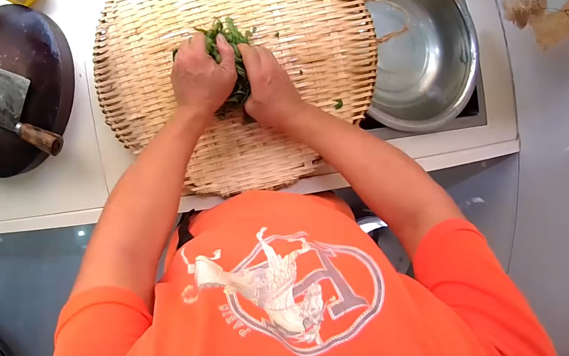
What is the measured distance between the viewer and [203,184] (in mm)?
544

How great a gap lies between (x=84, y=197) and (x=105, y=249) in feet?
1.038

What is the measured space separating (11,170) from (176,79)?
0.381m

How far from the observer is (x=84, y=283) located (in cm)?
27.0

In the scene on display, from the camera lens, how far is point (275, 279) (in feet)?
0.958

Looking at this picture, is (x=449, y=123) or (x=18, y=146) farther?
(x=449, y=123)

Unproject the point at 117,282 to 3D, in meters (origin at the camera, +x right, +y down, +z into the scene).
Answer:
(-0.161, 0.105, 0.278)

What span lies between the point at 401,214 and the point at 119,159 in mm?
481

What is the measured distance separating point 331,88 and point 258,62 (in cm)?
15.5

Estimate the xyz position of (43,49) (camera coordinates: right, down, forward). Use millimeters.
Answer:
(-424, -240, 434)

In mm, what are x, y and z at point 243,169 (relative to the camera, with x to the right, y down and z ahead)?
(-71, -15, 557)

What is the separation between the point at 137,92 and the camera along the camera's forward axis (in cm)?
51.6

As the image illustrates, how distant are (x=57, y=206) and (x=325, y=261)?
535mm

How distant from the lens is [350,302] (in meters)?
0.237

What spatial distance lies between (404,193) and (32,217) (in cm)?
67.8

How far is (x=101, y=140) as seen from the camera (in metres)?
0.532

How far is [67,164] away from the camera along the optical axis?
0.522 metres

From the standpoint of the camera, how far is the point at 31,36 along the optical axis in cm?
42.2

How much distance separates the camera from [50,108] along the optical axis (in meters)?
0.460
